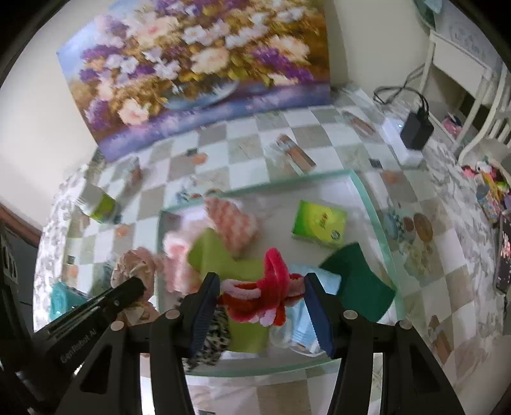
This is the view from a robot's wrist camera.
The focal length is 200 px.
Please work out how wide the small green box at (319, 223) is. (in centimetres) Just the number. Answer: 6.3
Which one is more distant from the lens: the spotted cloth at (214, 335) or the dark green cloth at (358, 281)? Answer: dark green cloth
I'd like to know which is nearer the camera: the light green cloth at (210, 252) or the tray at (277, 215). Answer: light green cloth
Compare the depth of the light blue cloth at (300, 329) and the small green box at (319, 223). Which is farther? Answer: small green box
